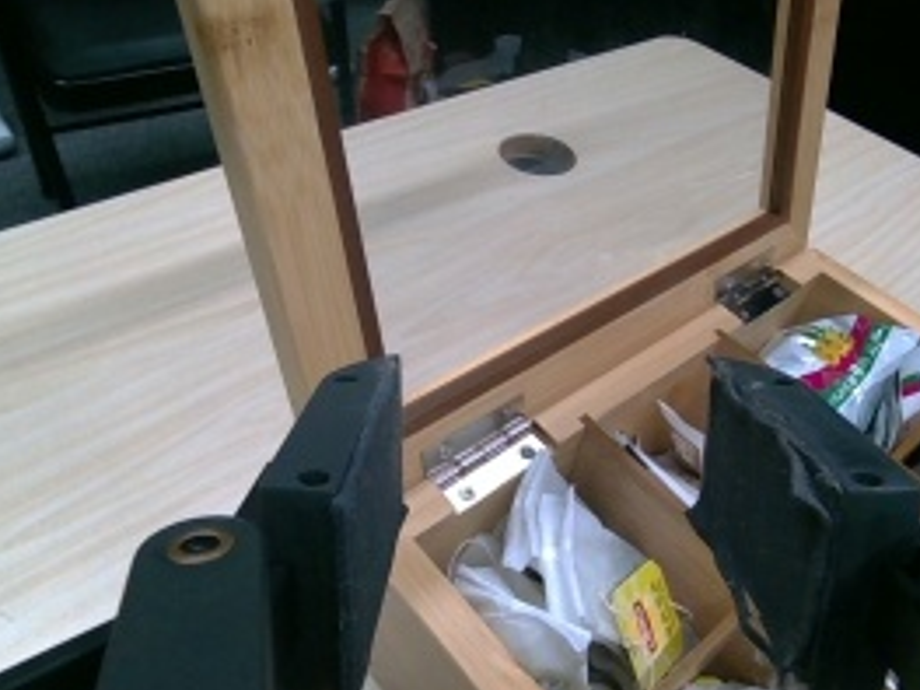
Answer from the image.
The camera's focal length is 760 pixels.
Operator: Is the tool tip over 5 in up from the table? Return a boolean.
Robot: True.
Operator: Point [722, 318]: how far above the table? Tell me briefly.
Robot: Its height is 2.8 in.
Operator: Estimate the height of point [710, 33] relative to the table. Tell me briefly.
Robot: Its height is 6.2 in.
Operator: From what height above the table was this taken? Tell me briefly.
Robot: The camera is at 9.8 in.
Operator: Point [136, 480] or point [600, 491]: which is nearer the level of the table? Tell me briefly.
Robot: Point [136, 480] is lower.
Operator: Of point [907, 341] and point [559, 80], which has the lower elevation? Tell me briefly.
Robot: Point [907, 341] is lower.
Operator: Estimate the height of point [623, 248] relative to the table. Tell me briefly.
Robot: Its height is 4.1 in.
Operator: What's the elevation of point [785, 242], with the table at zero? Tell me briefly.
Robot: Its height is 3.1 in.
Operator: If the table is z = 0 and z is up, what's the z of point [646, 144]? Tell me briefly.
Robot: It's 5.2 in up.
